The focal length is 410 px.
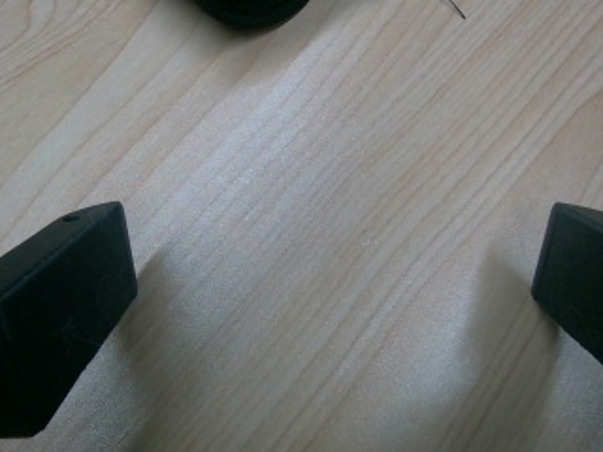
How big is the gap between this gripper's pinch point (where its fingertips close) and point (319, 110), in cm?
3.5

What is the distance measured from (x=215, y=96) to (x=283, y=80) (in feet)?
0.066

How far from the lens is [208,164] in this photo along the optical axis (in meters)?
0.108

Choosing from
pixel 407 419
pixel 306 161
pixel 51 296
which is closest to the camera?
pixel 51 296

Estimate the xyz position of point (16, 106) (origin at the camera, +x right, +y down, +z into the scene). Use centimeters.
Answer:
(-8.1, -3.4, 11.6)

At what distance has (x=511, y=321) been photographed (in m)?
0.092

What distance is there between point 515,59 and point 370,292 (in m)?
0.086

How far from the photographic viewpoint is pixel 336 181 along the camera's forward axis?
4.18 inches

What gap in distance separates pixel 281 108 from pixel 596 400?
0.336 feet

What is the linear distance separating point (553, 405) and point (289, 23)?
12.4cm

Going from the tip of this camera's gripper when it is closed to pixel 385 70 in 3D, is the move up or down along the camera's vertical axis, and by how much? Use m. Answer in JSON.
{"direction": "up", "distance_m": 0.048}

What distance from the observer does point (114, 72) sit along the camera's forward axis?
0.395 ft

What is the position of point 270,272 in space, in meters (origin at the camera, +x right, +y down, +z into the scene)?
(-0.007, 0.011, 0.097)

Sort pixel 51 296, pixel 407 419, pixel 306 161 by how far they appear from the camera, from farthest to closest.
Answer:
pixel 306 161
pixel 407 419
pixel 51 296

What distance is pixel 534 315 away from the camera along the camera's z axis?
9.3 centimetres

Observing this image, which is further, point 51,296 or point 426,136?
point 426,136

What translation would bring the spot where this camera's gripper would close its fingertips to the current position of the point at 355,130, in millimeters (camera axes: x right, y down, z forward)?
(4, -28, 1)

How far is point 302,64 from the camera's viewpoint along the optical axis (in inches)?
4.77

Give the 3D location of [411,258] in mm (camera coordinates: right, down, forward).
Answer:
(27, 8, 98)

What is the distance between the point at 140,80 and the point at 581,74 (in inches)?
5.13

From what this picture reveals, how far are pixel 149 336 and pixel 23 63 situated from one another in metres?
0.093

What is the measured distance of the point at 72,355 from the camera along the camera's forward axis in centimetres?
6.5

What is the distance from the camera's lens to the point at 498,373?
0.088 metres

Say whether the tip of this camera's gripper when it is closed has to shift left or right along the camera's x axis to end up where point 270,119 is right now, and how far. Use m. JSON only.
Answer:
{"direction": "left", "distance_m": 0.020}

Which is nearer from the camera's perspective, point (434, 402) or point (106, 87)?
point (434, 402)

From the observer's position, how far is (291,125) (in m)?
0.113

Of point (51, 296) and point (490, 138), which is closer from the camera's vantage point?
point (51, 296)
